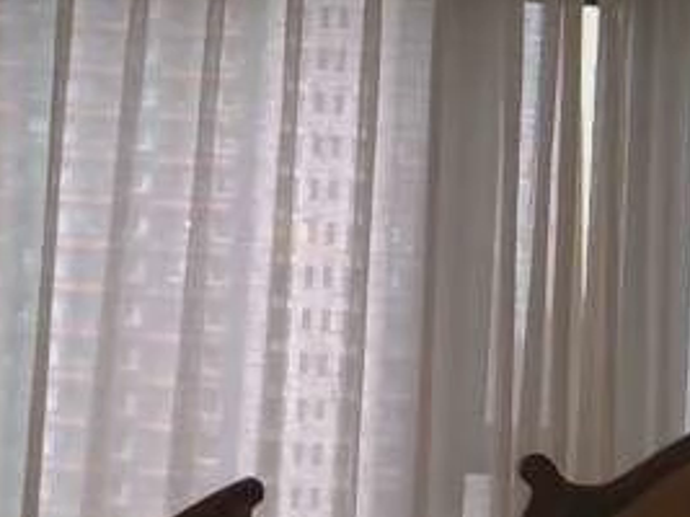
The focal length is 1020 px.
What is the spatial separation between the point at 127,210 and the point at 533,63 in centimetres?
111.1

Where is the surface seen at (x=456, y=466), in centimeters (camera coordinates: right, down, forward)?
(27.9, 52.3, 253.2)

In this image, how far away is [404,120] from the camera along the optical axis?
2.653m

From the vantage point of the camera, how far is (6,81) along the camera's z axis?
8.477 feet

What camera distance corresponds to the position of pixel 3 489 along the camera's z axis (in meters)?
2.429

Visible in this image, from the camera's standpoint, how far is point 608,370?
2614mm

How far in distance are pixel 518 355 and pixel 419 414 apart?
11.60 inches

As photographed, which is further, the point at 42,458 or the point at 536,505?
the point at 42,458

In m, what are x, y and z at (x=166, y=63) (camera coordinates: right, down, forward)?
(-0.452, -0.489, 2.622)

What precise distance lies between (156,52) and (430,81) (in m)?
0.700

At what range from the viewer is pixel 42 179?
8.377ft

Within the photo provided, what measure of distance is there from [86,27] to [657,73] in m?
1.483

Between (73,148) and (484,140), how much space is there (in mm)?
1041

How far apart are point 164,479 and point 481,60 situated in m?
1.338

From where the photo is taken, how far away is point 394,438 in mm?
2529

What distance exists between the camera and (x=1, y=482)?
95.72 inches

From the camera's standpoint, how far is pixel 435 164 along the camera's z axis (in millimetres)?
2645

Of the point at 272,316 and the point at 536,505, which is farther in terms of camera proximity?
the point at 272,316

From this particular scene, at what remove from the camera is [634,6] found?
2.781m

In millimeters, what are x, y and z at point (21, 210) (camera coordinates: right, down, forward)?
(-806, -117, 2538)
